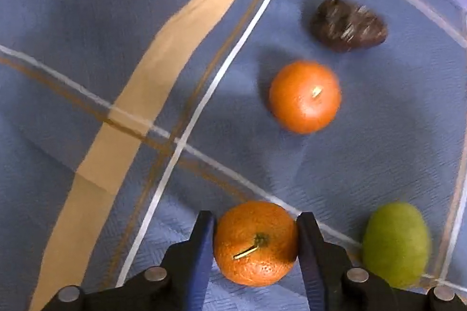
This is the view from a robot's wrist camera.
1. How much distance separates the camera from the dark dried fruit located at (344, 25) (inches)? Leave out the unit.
6.5
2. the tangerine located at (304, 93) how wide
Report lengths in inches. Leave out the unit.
1.4
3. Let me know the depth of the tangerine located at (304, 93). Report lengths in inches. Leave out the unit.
5.6
